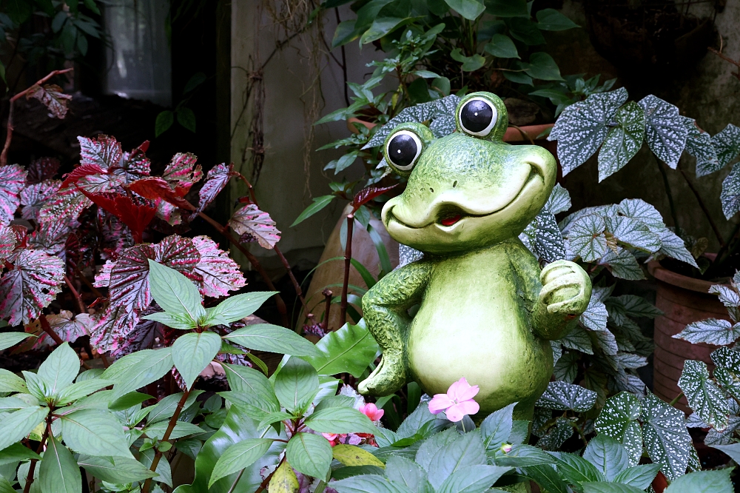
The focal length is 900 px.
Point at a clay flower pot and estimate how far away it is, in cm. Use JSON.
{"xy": [674, 319], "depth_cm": 140.8}
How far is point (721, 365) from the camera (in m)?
1.049
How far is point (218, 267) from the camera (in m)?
0.964
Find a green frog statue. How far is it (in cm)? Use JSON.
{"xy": [471, 266], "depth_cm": 88.4}
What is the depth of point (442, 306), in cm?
88.3
